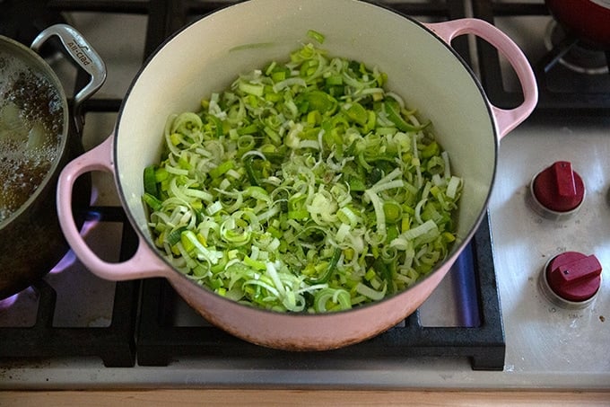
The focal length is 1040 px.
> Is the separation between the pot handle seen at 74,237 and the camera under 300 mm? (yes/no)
No.
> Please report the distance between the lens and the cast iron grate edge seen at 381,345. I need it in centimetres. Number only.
81.4
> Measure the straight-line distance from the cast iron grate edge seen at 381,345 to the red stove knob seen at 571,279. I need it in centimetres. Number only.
16.1
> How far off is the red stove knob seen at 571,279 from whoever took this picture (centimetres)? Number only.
82.9
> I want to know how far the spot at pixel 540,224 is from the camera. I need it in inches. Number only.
34.8
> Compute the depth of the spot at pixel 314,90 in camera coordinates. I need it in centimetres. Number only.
91.5
